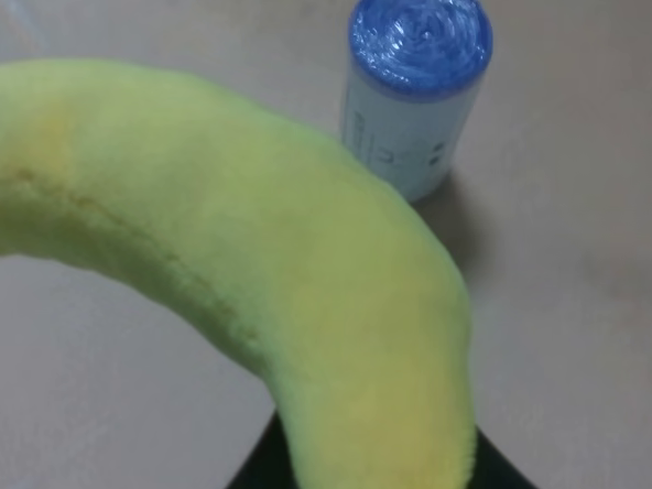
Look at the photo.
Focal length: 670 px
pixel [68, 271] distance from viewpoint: 34.9 centimetres
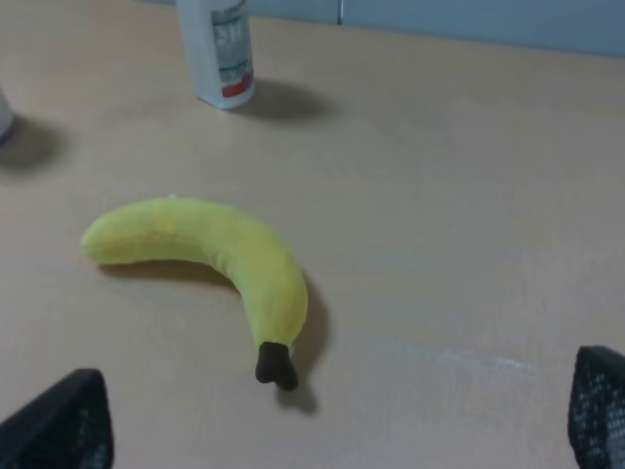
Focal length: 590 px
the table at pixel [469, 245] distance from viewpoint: 44.5 centimetres
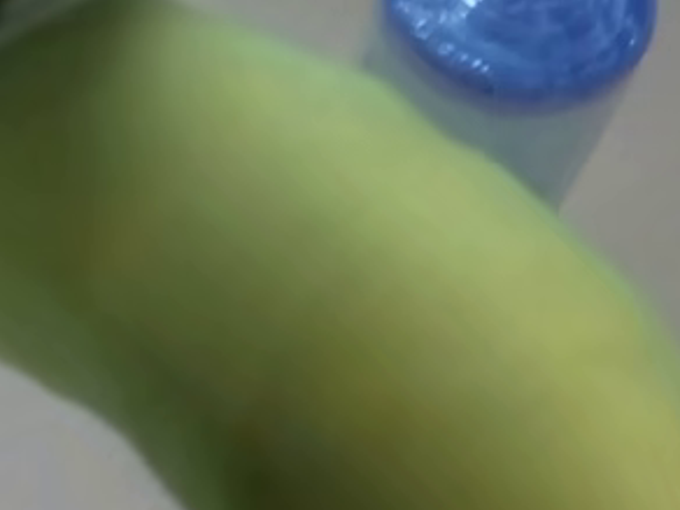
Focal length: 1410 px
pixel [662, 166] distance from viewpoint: 42.7 centimetres
